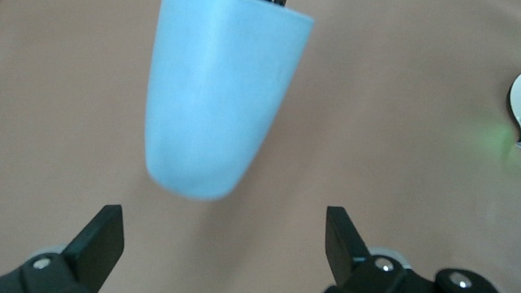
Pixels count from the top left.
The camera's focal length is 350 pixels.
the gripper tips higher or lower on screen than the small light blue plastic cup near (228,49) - lower
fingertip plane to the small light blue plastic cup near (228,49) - 31 millimetres
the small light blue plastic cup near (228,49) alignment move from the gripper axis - right: 1 millimetre, then up: 86 millimetres
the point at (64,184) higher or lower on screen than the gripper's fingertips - higher
